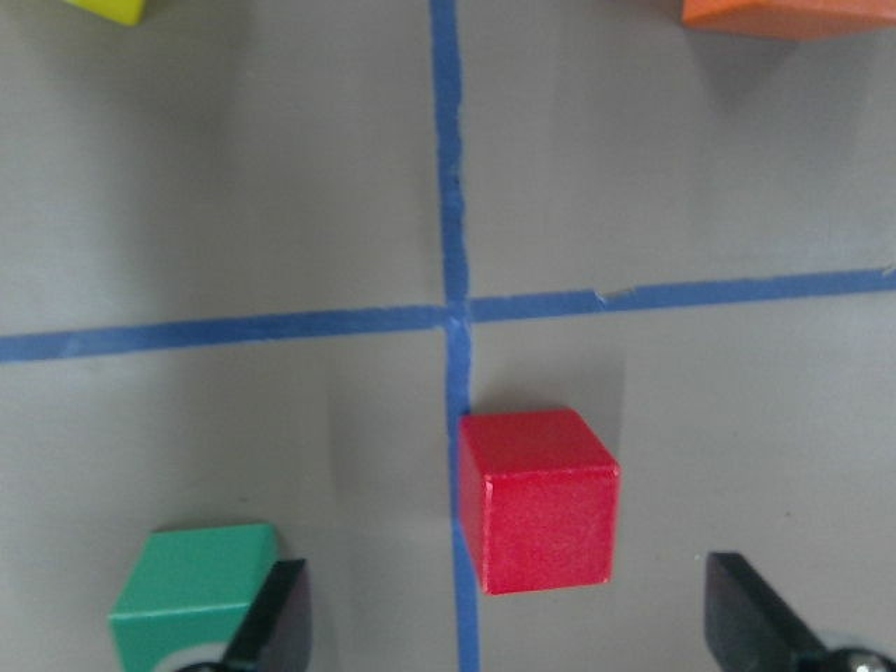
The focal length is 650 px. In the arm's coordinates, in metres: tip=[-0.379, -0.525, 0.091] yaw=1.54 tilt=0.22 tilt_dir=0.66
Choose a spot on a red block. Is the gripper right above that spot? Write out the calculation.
Red block: at (539, 479)
Where the gripper would land: (447, 412)
Offset right in the picture ≈ 0.024 m
Offset up in the picture ≈ -0.007 m
Picture right, in the arm's axes = (cos(yaw), sin(yaw)) = (cos(1.54), sin(1.54)) = (0.031, 1.000)
Picture up, in the arm's axes = (-sin(yaw), cos(yaw)) = (-1.000, 0.031)
Move = offset right · picture right + offset up · picture up = 0.024 · (0.031, 1.000) + (-0.007) · (-1.000, 0.031) = (0.008, 0.024) m
New position = tip + move = (-0.379, -0.525) + (0.008, 0.024) = (-0.371, -0.501) m
Distance to move = √(0.008² + 0.024²) = 0.025 m
Lined up (within 0.02 m)? 0.025 ≥ 0.02, so no
